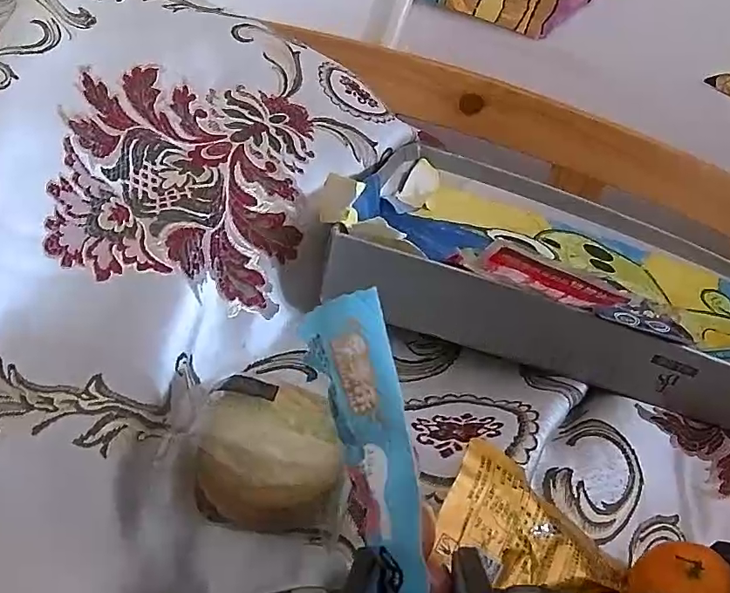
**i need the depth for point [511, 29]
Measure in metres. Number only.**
0.579

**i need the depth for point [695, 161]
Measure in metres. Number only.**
0.512

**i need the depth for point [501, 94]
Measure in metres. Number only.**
0.530

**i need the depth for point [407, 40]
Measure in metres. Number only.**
0.595

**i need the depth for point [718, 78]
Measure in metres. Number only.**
0.554

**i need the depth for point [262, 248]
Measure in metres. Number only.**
0.313

